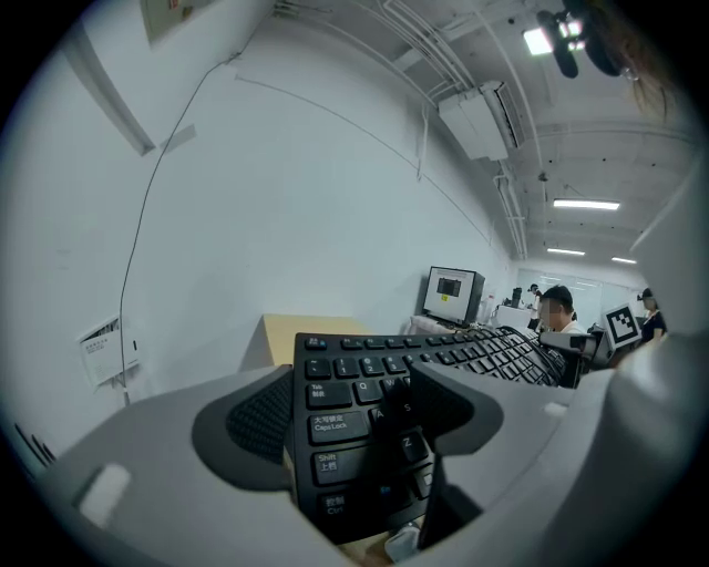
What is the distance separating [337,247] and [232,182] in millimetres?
256

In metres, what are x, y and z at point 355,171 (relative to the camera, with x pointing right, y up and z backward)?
(0.002, 0.225, -0.301)

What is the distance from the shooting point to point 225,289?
0.911ft

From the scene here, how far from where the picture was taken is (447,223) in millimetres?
452

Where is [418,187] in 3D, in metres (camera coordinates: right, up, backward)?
(0.158, 0.235, -0.367)

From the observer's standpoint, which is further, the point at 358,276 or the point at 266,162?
the point at 358,276

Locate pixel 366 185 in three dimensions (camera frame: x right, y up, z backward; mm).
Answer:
(25, 203, -320)

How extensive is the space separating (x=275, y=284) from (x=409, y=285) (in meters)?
0.35

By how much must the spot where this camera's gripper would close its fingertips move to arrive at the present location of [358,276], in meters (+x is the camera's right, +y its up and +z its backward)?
(0.002, 0.068, -0.290)

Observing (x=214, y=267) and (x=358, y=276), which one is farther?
(x=358, y=276)

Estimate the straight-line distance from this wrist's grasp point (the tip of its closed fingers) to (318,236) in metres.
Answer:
0.30

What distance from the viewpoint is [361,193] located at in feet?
1.07

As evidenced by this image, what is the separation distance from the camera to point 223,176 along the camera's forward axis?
23.9cm

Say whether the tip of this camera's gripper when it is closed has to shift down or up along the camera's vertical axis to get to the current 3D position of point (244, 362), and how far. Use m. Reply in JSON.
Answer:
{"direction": "down", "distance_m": 0.116}

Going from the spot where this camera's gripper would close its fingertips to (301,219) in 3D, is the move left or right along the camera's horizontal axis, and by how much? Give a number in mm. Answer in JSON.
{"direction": "left", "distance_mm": 116}

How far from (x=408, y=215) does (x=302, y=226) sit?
9.73 inches

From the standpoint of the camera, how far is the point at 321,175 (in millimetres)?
292

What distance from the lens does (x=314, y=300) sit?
0.36 metres

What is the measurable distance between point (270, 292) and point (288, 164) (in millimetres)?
254

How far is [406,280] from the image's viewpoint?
18.07 inches

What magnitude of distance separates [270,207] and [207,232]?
0.14 meters

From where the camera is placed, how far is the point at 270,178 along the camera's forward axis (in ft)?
0.89

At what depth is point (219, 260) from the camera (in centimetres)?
27.0

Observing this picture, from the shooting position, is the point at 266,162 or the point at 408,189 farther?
the point at 408,189

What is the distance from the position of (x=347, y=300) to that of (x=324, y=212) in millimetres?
206
